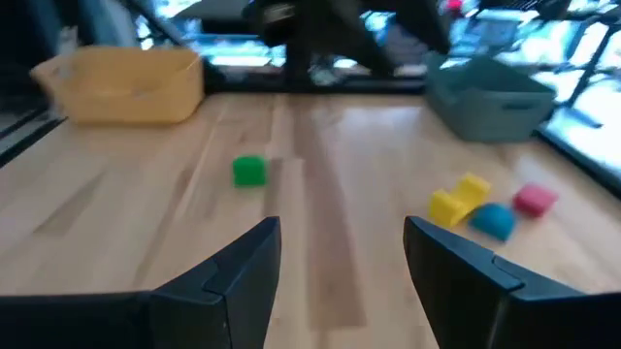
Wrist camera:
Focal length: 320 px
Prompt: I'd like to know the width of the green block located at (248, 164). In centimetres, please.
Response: 3.6 cm.

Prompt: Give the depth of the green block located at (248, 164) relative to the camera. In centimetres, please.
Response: 34.5 cm.

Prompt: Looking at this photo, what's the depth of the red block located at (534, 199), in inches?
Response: 12.9 in.

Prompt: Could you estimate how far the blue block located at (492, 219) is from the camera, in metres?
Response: 0.304 m.

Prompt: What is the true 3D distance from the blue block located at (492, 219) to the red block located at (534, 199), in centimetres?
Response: 6.5 cm.

